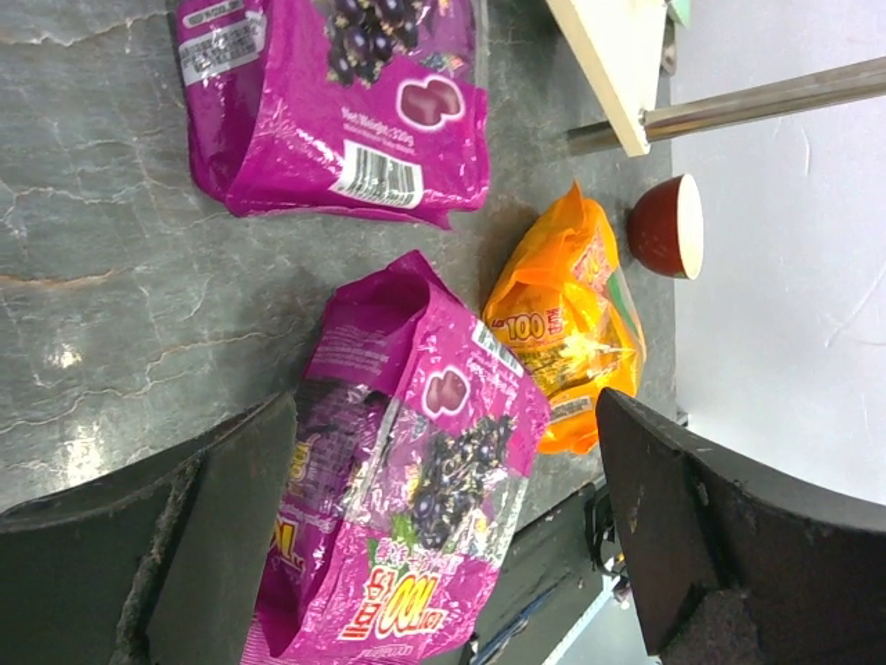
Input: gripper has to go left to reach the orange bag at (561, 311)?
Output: No
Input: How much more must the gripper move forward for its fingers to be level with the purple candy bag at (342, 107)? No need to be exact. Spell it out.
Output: One hundred twenty-one millimetres
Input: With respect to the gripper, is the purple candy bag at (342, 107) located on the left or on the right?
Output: Left
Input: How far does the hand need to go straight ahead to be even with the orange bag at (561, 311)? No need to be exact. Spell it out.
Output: One hundred forty-eight millimetres
